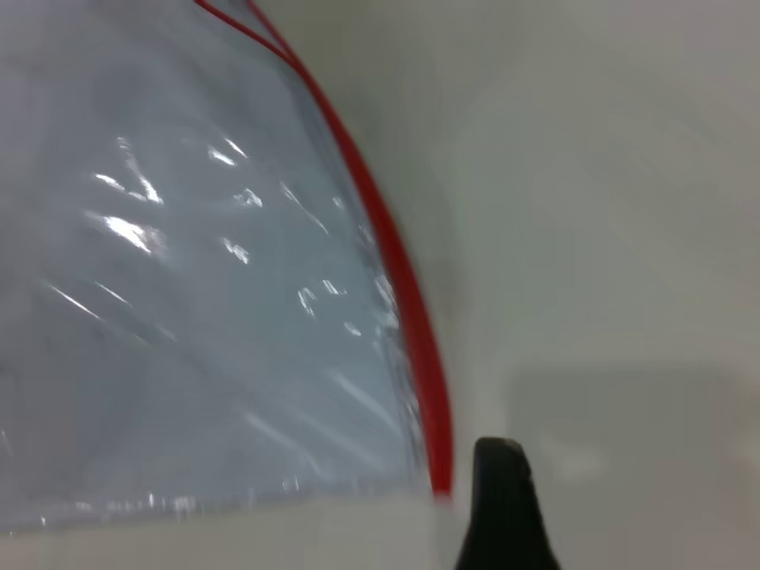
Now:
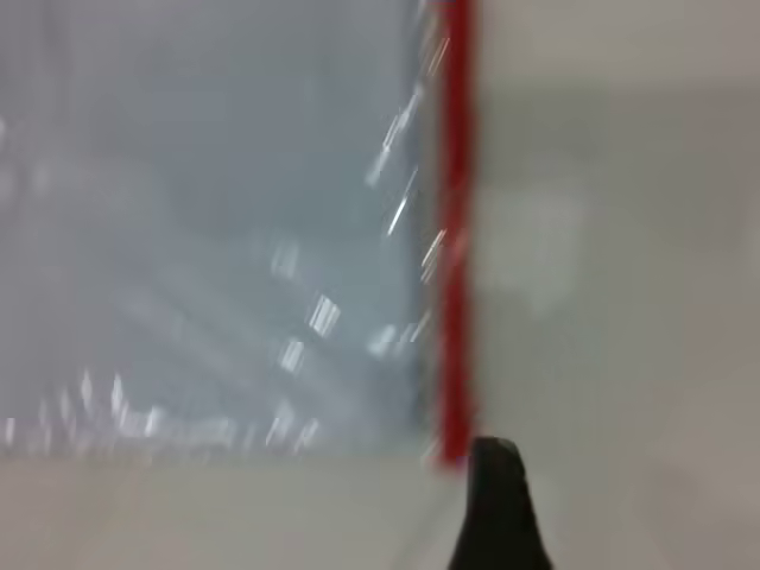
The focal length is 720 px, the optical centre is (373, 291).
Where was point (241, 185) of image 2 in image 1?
[359, 291]
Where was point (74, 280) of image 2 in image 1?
[245, 370]
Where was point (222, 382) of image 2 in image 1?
[351, 435]
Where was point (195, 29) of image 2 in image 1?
[326, 197]
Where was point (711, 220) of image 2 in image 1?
[684, 281]
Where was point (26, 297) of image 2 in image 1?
[212, 385]
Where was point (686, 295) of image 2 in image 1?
[679, 335]
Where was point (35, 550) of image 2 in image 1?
out of view
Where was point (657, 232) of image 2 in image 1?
[648, 293]
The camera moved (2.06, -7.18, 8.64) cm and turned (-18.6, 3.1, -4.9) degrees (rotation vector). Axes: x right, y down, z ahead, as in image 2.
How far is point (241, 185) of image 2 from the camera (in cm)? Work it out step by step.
Same point in image 1: (359, 291)
Lens distortion: small
Without the rotation = (359, 291) rotated by (18.6, -3.1, 4.9) degrees = (328, 46)
Parallax in y = 46 - 185 = -139 px
Pixels from centre = 46 - 291 = -245 px
Depth = (focal length * move down - pixels from centre * move ahead) / parallax = (720 * (-7.18) - (-245) * 8.64) / (-139) = (-5169.6 - (-2116.8)) / (-139) = -3052.8 / (-139) = 22.0 cm
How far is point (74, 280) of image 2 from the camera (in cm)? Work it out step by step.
Same point in image 1: (245, 370)
Lens distortion: small
Without the rotation = (245, 370) rotated by (18.6, -3.1, 4.9) degrees = (205, 120)
Parallax in y = 120 - 280 = -160 px
Pixels from centre = 120 - 291 = -171 px
Depth = (focal length * move down - pixels from centre * move ahead) / parallax = (720 * (-7.18) - (-171) * 8.64) / (-160) = (-5169.6 - (-1477.44)) / (-160) = -3692.16 / (-160) = 23.1 cm
